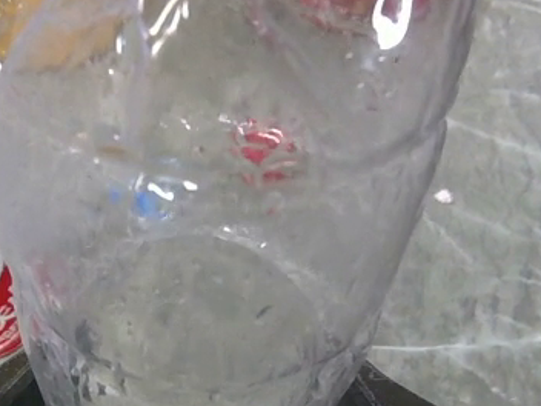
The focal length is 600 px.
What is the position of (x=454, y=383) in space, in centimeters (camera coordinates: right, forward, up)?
(8.8, 28.6, -8.6)

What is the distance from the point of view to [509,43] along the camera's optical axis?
38.8 cm

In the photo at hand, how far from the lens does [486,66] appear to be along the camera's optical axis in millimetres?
382

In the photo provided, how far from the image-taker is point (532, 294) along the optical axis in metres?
0.30

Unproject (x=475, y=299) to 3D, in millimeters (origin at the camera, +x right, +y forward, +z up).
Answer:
(103, 307, -49)

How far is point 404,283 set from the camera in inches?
12.49

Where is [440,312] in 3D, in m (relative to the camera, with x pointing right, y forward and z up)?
(0.085, 0.306, -0.056)

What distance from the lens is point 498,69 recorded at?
0.38m

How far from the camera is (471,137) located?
357 mm

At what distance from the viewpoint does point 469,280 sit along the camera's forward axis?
12.29 inches

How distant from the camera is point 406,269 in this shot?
0.32 meters

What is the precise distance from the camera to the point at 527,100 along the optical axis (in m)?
0.36
